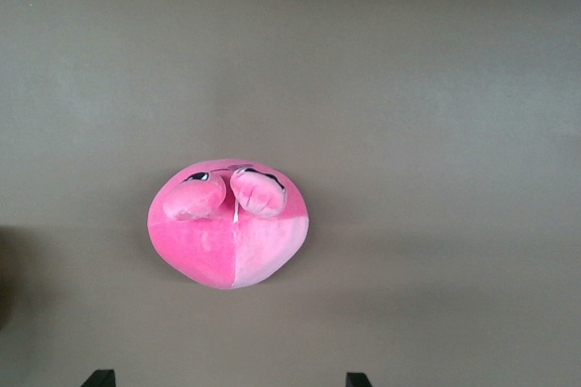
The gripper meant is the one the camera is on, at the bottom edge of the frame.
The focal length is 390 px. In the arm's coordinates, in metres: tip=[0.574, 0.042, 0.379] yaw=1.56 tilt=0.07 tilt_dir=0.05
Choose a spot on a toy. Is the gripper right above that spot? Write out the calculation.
Toy: at (228, 221)
Spot straight below the gripper: (247, 254)
Error right in the image: about -0.017 m
Error up in the image: about 0.036 m
Image right, in the arm's axes = (cos(yaw), sin(yaw)) = (cos(1.56), sin(1.56)) = (0.011, 1.000)
Image up, in the arm's axes = (-sin(yaw), cos(yaw)) = (-1.000, 0.011)
Move = error right * image right + error up * image up = -0.017 * (0.011, 1.000) + 0.036 * (-1.000, 0.011) = (-0.036, -0.017) m
New position = tip + move = (0.574, 0.042) + (-0.036, -0.017) = (0.538, 0.025) m
Distance to move = sqrt((-0.036)^2 + (-0.017)^2) = 0.040 m
Lined up (within 0.02 m)? 0.040 >= 0.02, so no
